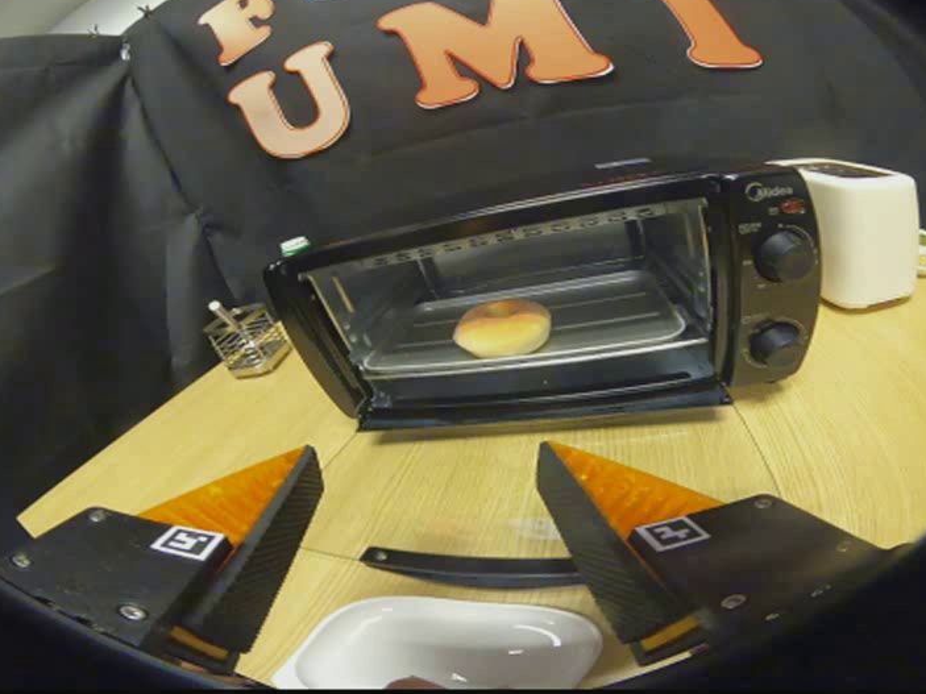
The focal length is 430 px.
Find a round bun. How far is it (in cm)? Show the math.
Location: (502, 327)
Opposite edges: (453, 333), (551, 324)
Span in pixels = √((551 − 453)² + (333 − 324)²) = 98 px
Physical span ≈ 7.2 cm
Distance from the camera = focal length × physical span / span in pixels = 430 × 7.2 / 98 = 31.6 cm
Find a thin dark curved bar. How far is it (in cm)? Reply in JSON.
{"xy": [473, 568], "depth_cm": 18.3}
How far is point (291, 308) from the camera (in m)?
0.30
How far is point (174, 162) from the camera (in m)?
0.96
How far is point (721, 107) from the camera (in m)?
0.58
